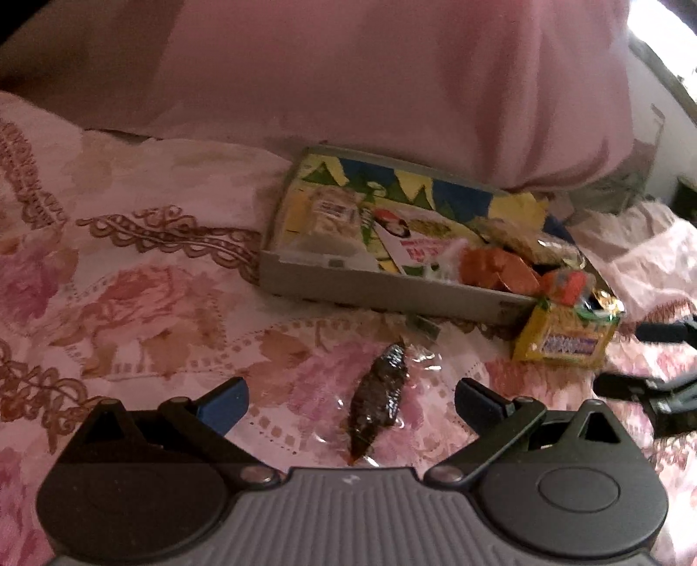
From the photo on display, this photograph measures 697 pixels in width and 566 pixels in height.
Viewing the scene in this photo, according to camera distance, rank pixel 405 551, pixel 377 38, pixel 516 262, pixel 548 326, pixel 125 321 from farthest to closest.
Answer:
1. pixel 377 38
2. pixel 516 262
3. pixel 548 326
4. pixel 125 321
5. pixel 405 551

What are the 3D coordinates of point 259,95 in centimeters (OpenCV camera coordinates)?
(-15.9, -35.2, 45.0)

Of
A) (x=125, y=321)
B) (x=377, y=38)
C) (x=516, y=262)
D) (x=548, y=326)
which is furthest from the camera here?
(x=377, y=38)

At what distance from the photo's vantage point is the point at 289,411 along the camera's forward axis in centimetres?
16.8

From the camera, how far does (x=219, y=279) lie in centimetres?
22.0

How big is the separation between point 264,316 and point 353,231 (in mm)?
84

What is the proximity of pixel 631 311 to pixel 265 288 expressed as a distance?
408mm

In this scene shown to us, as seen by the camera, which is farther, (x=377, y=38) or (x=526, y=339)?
(x=377, y=38)

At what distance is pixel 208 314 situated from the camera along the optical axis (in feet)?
0.660

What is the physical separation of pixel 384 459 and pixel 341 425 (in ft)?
0.099

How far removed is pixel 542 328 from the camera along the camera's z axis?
21.5 cm

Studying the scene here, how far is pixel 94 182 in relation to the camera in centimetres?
26.5

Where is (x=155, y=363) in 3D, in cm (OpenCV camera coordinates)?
(-11.4, 3.5, 15.9)

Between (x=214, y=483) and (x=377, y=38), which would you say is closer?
(x=214, y=483)

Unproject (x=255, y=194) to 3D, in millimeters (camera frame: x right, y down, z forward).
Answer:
(-92, -102, 285)

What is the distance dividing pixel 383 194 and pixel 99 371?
34.9cm

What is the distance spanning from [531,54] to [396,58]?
0.730ft

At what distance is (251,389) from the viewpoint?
172 mm

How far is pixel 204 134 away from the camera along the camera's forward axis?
411mm

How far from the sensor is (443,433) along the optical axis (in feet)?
0.583

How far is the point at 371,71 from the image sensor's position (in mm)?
437

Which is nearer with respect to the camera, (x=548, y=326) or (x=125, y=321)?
(x=125, y=321)

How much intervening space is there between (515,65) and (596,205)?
0.401 metres
